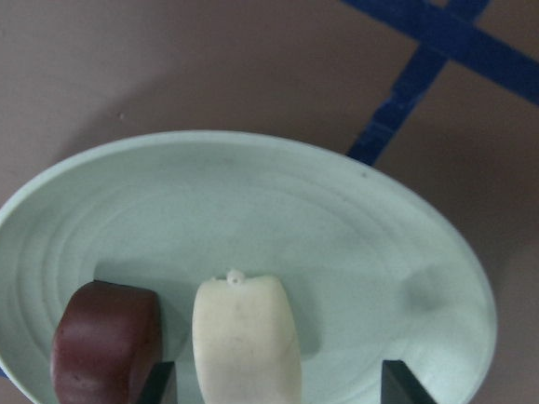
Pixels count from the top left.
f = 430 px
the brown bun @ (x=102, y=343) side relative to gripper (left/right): left
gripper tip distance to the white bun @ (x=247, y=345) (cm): 2
